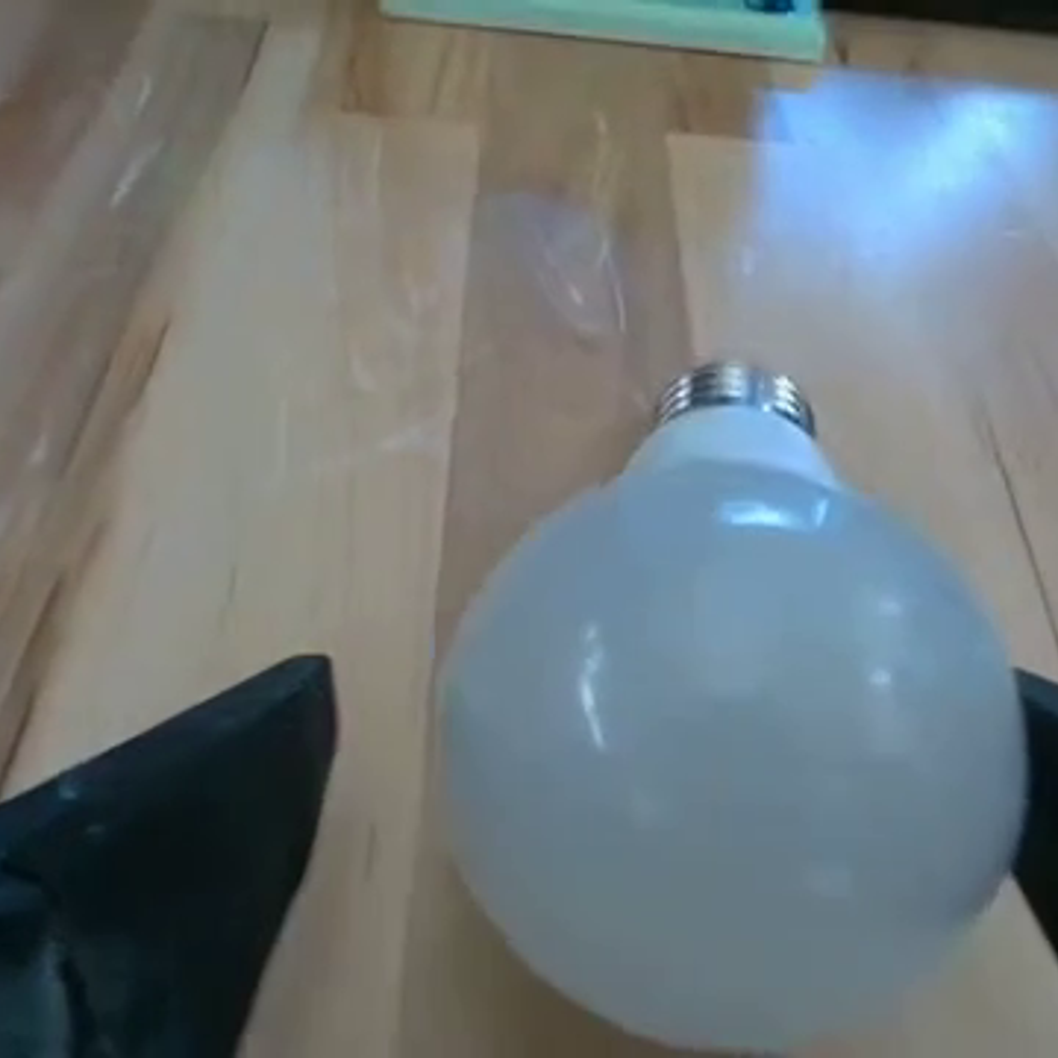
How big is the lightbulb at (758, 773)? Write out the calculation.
Actual span ~ 5.1 cm
Edges: (523, 537), (942, 957)
Span in pixels = sqrt((942 - 523)**2 + (957 - 537)**2) = 593 px
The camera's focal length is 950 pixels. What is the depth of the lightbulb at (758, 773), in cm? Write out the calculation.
Distance from the camera = focal length * actual span / span in pixels = 950 * 5.1 / 593 = 8.2 cm
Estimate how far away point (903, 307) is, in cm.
19.8
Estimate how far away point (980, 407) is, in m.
0.181
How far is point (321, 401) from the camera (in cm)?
16.4
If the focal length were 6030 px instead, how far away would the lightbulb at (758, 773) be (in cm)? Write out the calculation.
Distance from the camera = focal length * actual span / span in pixels = 6030 * 5.1 / 593 = 51.9 cm
